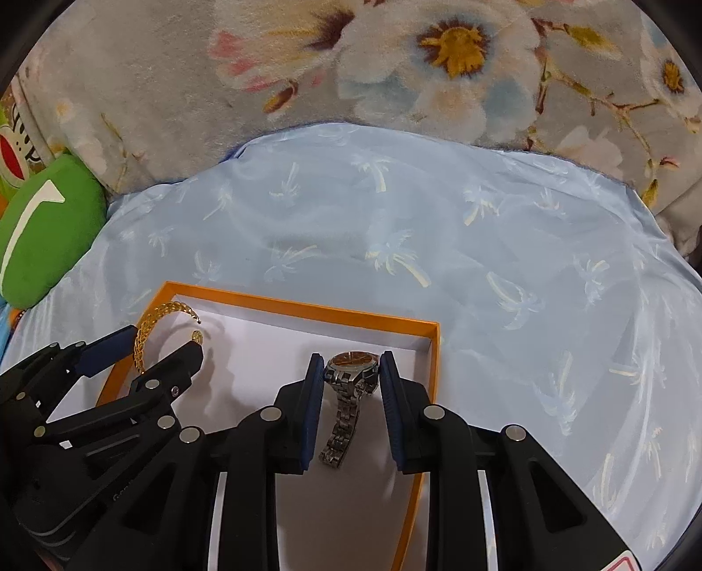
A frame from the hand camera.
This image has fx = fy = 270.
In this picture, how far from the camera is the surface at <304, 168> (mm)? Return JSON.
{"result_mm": 252}
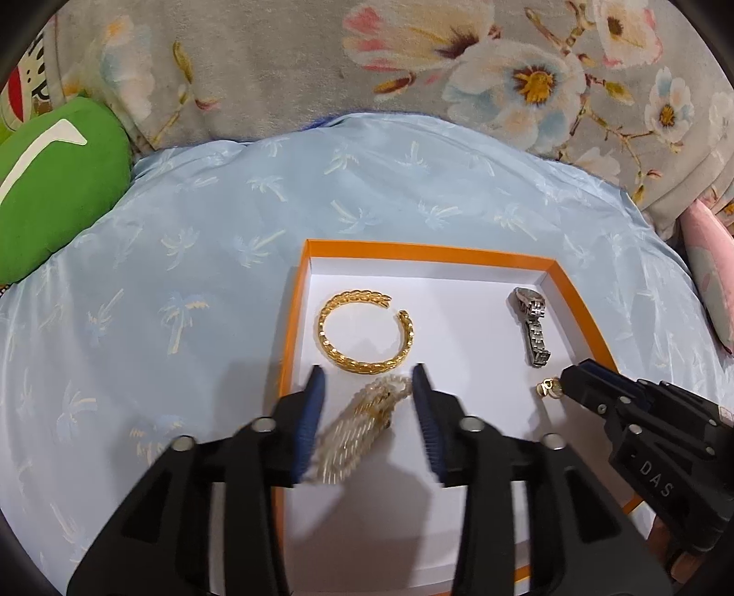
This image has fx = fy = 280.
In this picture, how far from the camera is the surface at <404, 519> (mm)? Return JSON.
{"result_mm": 102}
